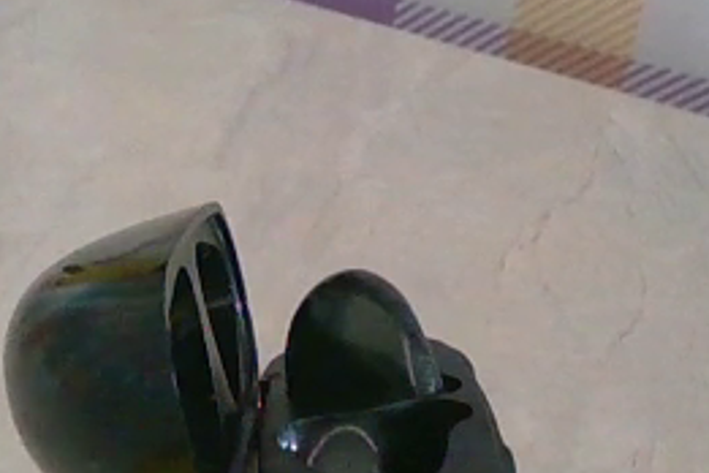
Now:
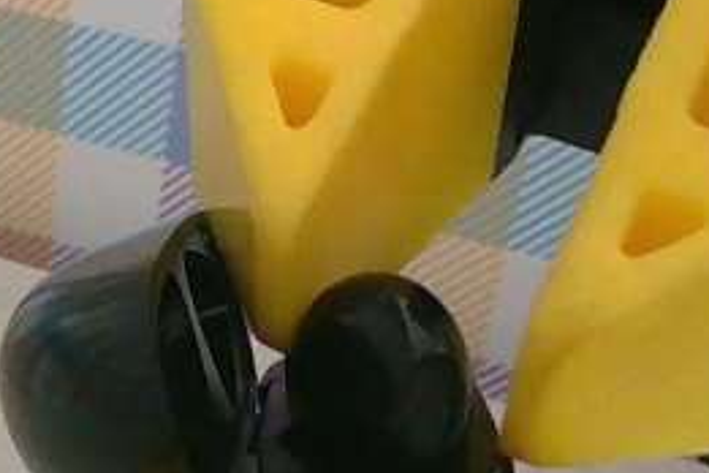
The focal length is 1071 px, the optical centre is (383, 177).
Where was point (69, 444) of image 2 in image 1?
on the gripper
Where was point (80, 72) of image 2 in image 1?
out of view
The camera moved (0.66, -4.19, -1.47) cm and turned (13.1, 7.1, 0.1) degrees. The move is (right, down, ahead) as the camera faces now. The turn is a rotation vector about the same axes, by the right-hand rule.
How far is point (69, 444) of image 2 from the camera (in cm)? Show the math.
Same point in image 1: it moves with the camera, so can't triangulate
Estimated depth ≈ 7.2 cm
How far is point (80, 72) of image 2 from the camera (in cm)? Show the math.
Same point in image 1: out of view, so can't triangulate
Estimated depth ≈ 80.3 cm
